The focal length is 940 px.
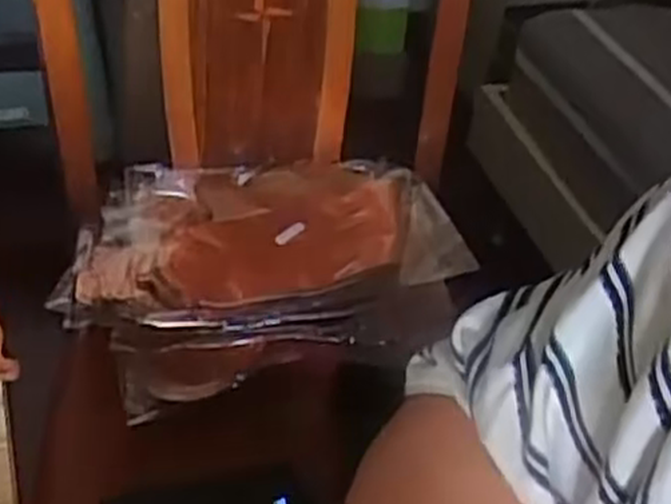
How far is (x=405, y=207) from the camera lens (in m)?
0.98

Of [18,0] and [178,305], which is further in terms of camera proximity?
[18,0]

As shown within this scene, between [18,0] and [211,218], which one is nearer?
[211,218]

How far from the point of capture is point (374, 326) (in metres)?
0.84

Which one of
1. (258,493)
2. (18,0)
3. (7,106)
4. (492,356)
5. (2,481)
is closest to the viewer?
(492,356)

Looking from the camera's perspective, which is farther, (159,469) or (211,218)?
(211,218)

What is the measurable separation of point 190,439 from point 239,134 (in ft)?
1.21

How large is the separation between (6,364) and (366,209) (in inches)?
21.89

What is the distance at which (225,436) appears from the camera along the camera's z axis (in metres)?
0.82

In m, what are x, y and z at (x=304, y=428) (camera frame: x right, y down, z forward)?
(-0.027, 0.155, 0.830)

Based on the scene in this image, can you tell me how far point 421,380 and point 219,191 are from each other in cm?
60.4

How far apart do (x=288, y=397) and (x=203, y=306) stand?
0.11m

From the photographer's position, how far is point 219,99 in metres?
1.00

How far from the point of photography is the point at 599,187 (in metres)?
2.03

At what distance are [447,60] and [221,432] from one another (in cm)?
47.7

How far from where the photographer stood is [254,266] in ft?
2.88

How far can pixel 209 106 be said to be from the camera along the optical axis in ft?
3.27

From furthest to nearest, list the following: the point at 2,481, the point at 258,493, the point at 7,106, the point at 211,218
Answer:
the point at 7,106 → the point at 211,218 → the point at 258,493 → the point at 2,481

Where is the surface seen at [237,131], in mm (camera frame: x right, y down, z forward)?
(-108, -132, 1045)

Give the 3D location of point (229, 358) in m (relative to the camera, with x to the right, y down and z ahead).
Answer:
(-0.092, 0.093, 0.823)

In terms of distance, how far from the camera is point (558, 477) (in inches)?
13.06

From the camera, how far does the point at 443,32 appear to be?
1021mm

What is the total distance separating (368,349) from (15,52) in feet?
6.37
